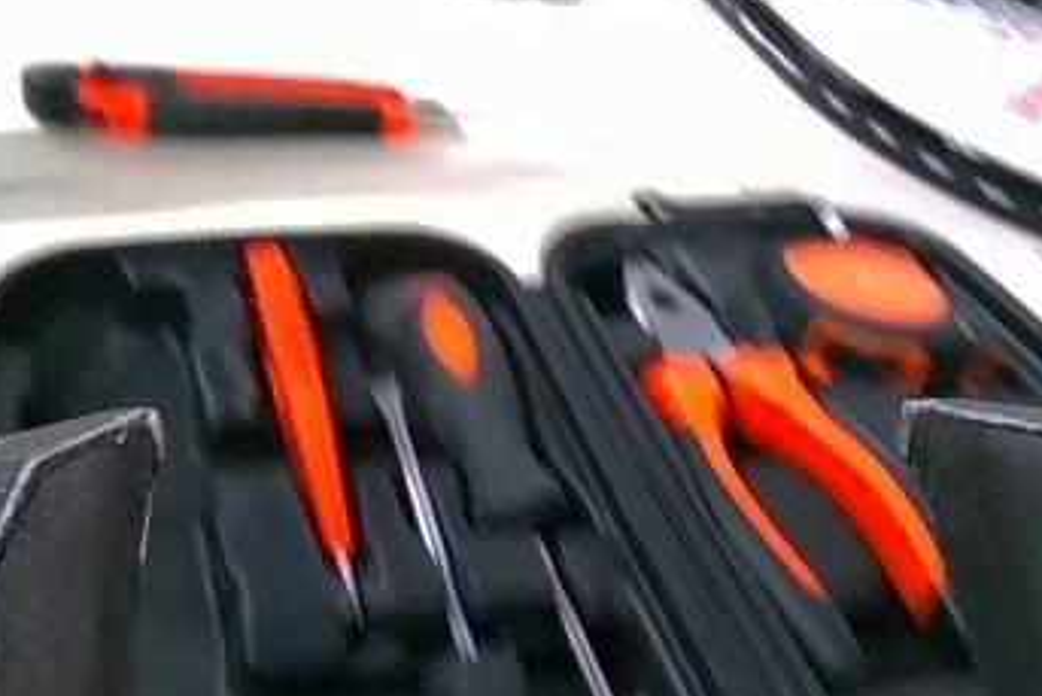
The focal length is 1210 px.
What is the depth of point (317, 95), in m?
0.435
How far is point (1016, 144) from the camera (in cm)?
52.8
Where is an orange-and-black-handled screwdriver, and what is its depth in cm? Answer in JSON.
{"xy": [135, 101], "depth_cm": 41.1}
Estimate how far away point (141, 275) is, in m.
0.317
